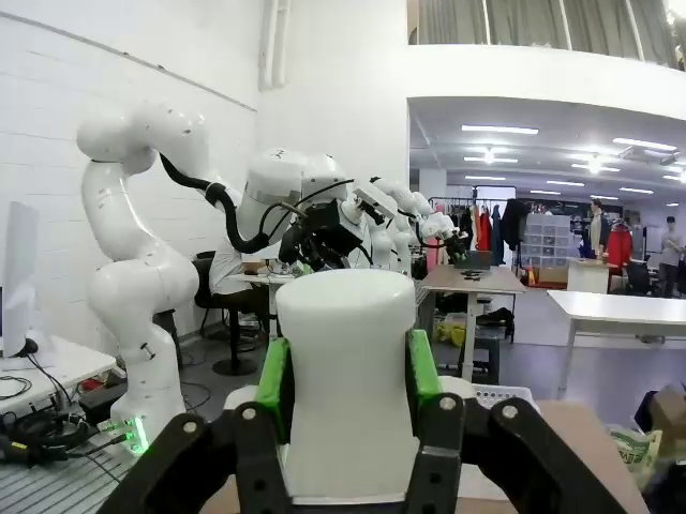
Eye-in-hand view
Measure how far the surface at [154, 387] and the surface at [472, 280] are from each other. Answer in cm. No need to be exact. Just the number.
200

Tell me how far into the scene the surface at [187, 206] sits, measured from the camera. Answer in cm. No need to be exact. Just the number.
339

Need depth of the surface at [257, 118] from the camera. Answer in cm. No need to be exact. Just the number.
409

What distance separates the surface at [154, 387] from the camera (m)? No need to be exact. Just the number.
0.66

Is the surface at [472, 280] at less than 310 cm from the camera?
yes

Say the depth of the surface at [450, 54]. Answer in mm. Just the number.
3395

